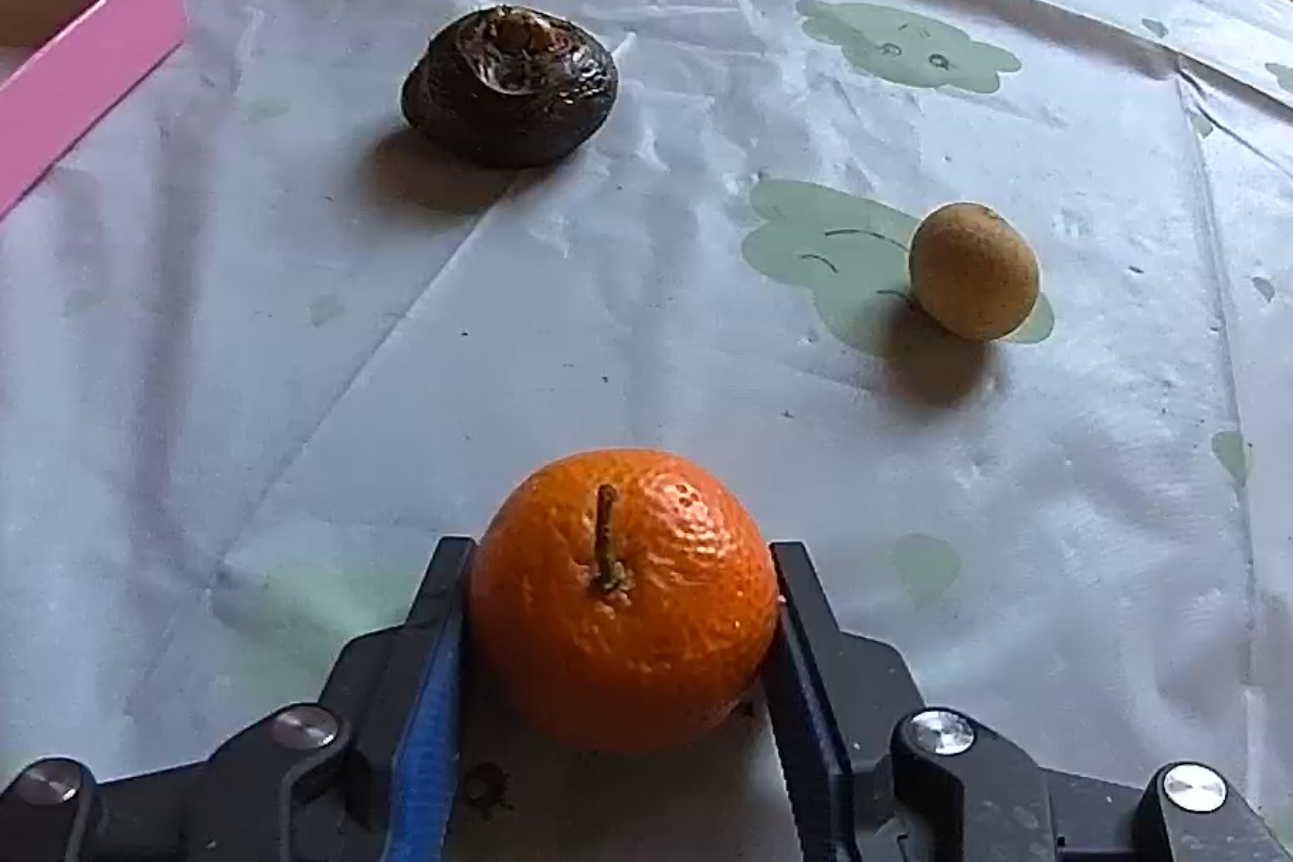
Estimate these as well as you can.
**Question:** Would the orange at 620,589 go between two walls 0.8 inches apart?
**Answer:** No.

